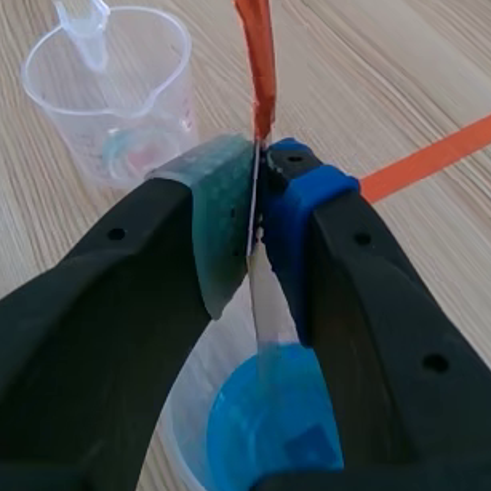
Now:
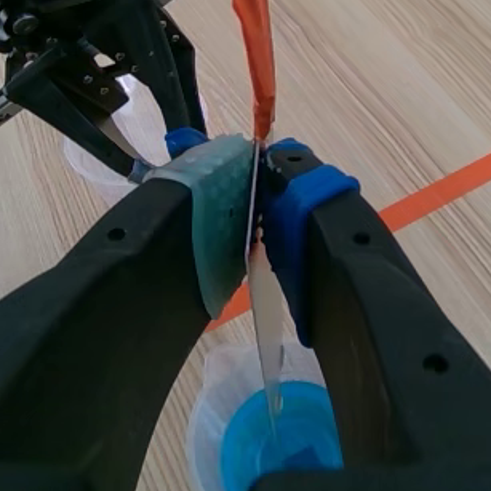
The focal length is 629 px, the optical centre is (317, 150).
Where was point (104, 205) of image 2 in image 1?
[71, 167]
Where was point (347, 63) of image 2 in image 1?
[345, 20]
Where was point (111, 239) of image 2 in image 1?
on the gripper
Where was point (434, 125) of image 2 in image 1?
[444, 79]
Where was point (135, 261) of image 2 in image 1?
on the gripper
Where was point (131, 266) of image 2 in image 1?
on the gripper
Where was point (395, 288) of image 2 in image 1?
on the gripper
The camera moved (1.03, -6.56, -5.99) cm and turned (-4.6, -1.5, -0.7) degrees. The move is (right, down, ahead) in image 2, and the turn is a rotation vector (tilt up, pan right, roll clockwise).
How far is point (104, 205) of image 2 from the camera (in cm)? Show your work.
Match in image 1: (71, 167)
Lens distortion: small
Corrected for the turn = (71, 167) rotated by (4.6, 1.5, 0.7) degrees = (90, 114)
Shift in y = 114 - 205 = -91 px
Pixels from centre = 114 - 150 = -36 px
Depth = (focal length · move down - pixels from centre · move ahead) / shift = (629 · (-6.56) - (-36) · (-5.99)) / (-91) = (-4126.24 - 215.64) / (-91) = -4341.88 / (-91) = 47.7 cm
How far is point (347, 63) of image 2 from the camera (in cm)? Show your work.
Match in image 1: (345, 20)
Lens distortion: small
Corrected for the turn = (345, 20) rotated by (4.6, 1.5, 0.7) degrees = (364, -33)
Shift in y = -33 - 63 = -96 px
Pixels from centre = -33 - 150 = -183 px
Depth = (focal length · move down - pixels from centre · move ahead) / shift = (629 · (-6.56) - (-183) · (-5.99)) / (-96) = (-4126.24 - 1096.17) / (-96) = -5222.41 / (-96) = 54.4 cm
